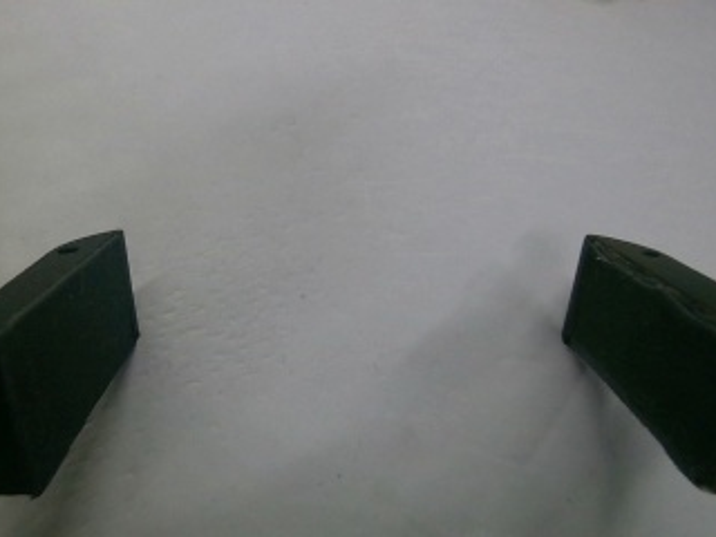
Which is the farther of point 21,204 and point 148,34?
point 148,34

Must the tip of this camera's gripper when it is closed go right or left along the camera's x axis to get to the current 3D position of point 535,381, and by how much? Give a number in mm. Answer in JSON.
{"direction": "right", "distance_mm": 35}

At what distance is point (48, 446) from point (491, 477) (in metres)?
0.074

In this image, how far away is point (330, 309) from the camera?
0.103m

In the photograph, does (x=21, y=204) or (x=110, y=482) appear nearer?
(x=110, y=482)

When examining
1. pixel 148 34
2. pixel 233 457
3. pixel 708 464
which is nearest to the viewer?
pixel 708 464

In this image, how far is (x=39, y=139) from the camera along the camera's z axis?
113mm

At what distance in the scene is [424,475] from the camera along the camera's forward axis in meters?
0.091

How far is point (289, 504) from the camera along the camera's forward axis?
3.39 inches

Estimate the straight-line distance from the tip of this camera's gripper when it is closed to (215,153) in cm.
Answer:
4.7

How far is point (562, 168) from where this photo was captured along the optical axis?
12.5 cm

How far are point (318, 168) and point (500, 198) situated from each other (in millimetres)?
44

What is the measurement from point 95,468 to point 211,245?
49 millimetres

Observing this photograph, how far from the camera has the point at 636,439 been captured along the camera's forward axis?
9.8 centimetres

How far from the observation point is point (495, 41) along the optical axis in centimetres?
14.2

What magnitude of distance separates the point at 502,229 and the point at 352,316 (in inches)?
1.64

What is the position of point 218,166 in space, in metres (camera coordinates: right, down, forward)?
(-0.034, -0.025, 0.115)

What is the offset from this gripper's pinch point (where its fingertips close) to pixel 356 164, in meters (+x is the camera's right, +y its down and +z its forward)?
(-0.001, -0.027, 0.007)

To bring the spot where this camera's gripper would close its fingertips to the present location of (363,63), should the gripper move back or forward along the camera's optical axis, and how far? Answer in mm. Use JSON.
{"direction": "forward", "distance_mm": 21}

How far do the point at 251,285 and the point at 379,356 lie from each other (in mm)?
31

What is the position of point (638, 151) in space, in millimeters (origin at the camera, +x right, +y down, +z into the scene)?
(72, -30, 130)

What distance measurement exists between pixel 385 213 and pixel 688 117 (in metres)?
0.090

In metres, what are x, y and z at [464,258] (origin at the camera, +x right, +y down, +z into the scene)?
(0.023, -0.002, 0.111)

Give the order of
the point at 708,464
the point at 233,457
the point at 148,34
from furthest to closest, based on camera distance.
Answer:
the point at 148,34 > the point at 233,457 > the point at 708,464

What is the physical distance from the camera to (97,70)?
0.123 metres

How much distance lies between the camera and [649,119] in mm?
135

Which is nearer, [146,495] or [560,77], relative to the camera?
[146,495]
